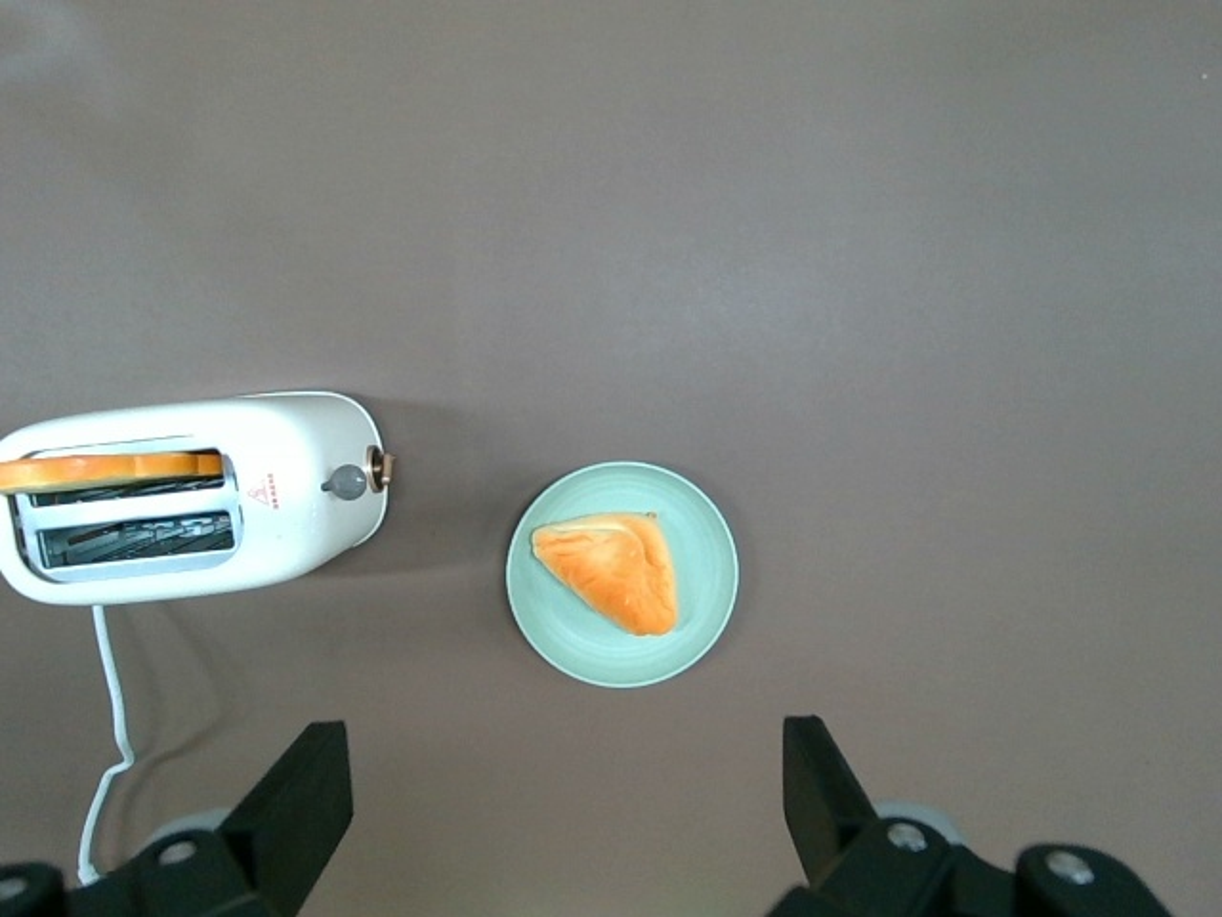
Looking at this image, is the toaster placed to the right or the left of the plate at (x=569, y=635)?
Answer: left
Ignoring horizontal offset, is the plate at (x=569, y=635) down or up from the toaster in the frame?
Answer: down
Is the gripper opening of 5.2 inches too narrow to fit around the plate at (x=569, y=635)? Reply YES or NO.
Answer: YES
